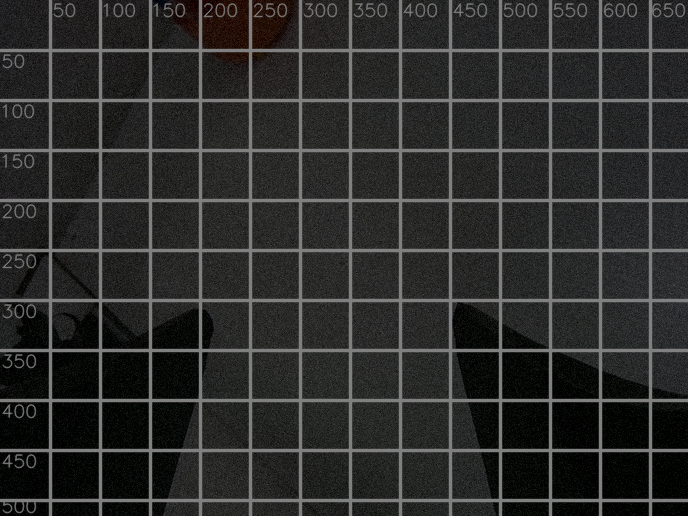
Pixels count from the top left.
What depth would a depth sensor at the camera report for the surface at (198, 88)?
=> 63cm from the camera.
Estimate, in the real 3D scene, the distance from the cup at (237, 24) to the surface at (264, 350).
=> About 39cm, straight-line.
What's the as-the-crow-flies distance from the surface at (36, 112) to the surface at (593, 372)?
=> Approximately 82cm.
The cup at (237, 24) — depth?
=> Maybe 51cm.
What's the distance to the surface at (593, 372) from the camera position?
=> The camera is 9cm from the surface at (593, 372).
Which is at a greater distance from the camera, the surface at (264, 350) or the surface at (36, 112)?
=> the surface at (36, 112)
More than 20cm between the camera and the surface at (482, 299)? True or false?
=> True.
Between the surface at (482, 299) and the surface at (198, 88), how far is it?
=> They're about 52cm apart.
